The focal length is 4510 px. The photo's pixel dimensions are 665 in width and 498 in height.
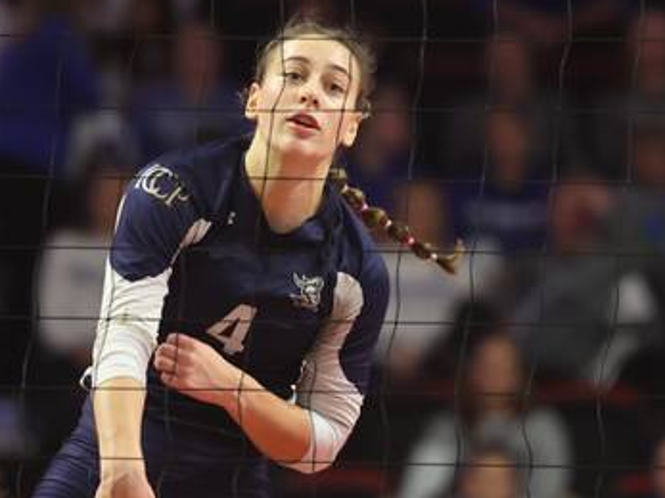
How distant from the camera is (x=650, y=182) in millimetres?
20618

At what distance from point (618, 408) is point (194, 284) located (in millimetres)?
8167

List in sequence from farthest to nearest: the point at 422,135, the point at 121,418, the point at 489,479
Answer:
the point at 422,135 > the point at 489,479 > the point at 121,418

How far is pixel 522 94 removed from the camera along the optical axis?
21231mm

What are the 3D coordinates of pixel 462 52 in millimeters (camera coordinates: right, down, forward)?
(651, -981, 22489)

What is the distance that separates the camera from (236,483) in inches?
447

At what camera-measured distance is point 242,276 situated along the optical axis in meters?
11.1

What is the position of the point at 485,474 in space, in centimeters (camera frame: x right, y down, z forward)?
(63, 92, 1853)

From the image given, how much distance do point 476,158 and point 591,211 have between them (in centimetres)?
132

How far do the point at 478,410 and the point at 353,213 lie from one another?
26.4 ft

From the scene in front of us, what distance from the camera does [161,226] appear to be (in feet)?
35.6

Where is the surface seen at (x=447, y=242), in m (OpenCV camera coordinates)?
(0.53, -0.03, 20.66)

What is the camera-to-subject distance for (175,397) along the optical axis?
11328 mm

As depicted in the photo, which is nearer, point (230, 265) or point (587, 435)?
point (230, 265)

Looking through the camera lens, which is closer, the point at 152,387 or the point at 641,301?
the point at 152,387

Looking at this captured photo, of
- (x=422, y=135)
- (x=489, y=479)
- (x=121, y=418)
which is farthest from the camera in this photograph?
(x=422, y=135)

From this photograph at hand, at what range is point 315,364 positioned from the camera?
450 inches

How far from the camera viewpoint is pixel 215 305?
11.2 meters

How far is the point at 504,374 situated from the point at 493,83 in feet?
7.45

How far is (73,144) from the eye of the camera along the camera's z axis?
2111 cm

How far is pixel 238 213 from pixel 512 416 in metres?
8.34

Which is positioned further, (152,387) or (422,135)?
(422,135)

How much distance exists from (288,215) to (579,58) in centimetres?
1133
